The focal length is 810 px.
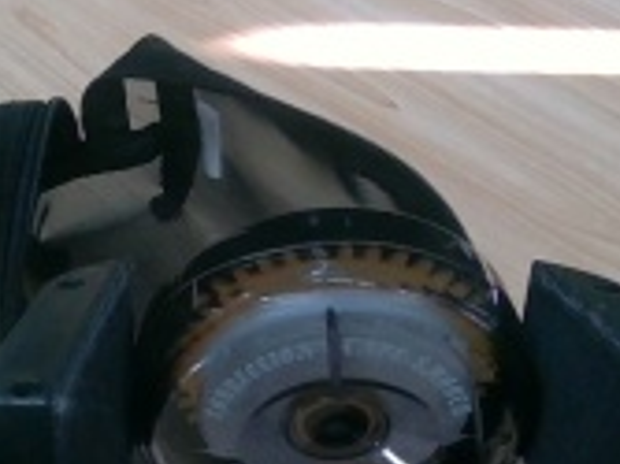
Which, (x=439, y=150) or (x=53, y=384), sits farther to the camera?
(x=439, y=150)

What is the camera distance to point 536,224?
10.47 inches

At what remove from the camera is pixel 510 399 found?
0.094 m

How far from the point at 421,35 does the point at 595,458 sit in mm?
263

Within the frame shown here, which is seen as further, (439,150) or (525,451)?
(439,150)

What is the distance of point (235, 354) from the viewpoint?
9.0 cm

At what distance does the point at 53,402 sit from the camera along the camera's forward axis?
0.221ft

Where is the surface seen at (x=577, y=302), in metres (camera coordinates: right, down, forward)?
(0.029, 0.008, 0.092)

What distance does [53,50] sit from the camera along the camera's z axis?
0.304 m

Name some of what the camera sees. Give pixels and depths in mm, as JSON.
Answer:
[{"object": "black zip pouch", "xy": [20, 194], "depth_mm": 169}]

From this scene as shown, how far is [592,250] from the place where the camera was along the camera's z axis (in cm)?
26.1

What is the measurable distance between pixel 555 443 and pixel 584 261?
17.5 centimetres

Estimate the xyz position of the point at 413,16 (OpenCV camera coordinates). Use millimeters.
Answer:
(41, -86, 336)

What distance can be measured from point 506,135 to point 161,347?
8.78 inches

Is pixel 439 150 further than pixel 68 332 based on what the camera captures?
Yes

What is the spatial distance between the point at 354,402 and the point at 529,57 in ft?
0.857

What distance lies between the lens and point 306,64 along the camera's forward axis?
1.018 ft

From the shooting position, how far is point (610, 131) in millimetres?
299
